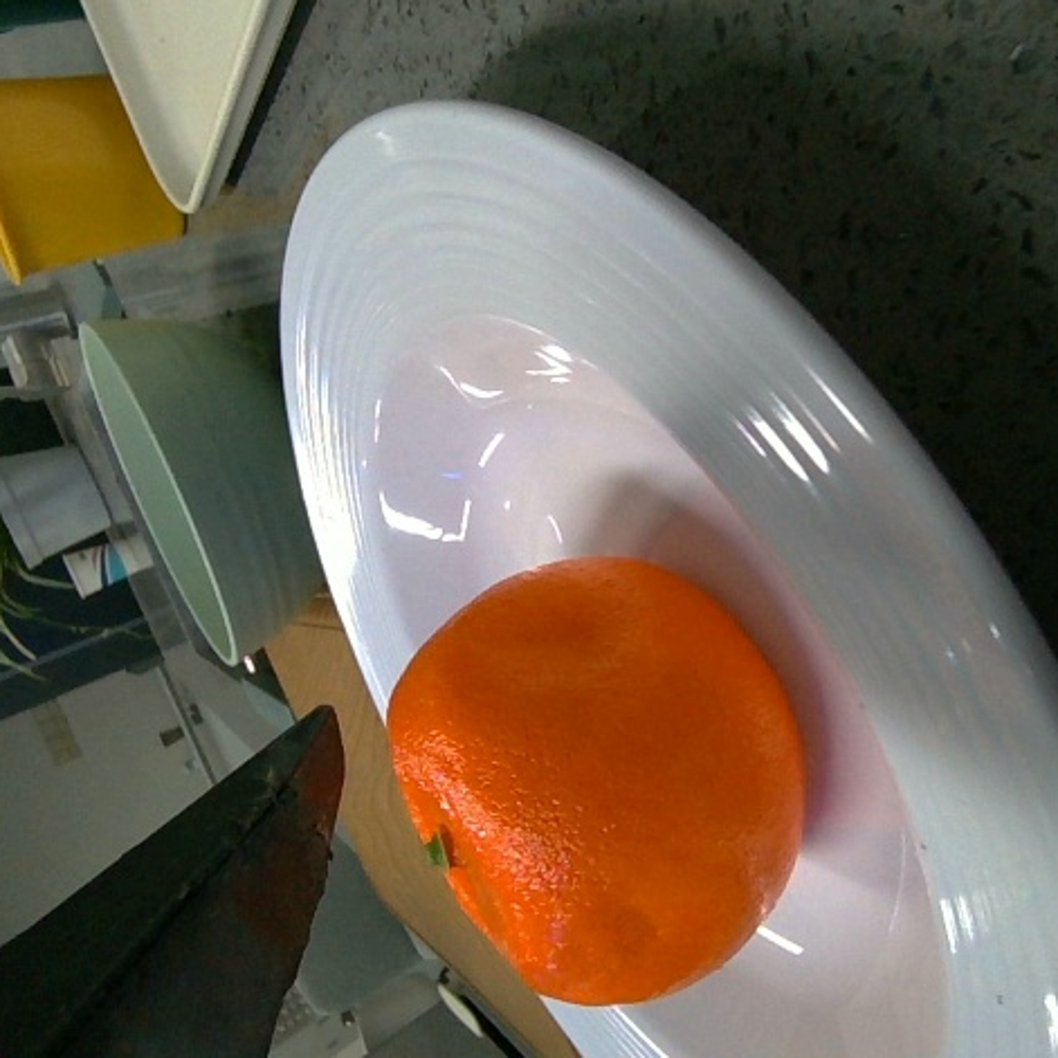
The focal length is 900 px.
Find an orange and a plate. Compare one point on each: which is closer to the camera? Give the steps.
Orange: pixel (598, 755), depth ≈ 12.4 cm
Plate: pixel (542, 367), depth ≈ 15.1 cm
Compare the depths: 12.4 < 15.1
Answer: orange
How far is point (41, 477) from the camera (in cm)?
137.1
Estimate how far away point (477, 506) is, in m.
0.20
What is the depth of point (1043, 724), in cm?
7.1
